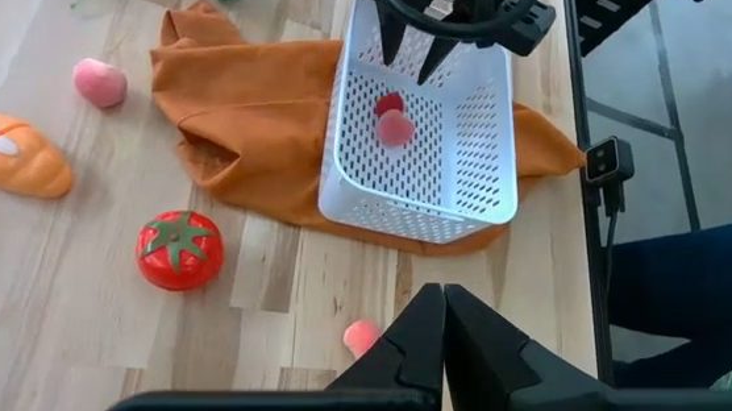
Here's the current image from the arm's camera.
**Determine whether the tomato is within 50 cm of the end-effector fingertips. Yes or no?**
yes

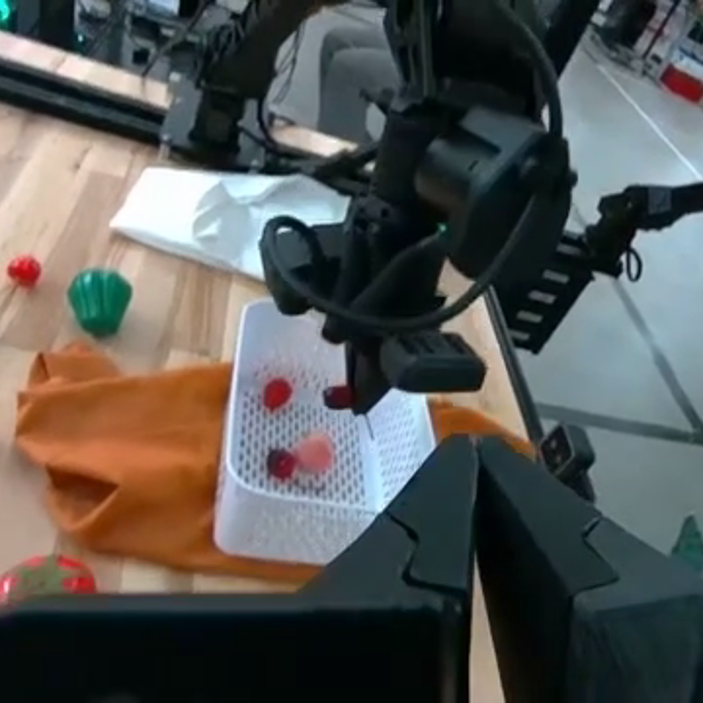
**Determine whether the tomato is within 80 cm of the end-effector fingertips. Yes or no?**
yes

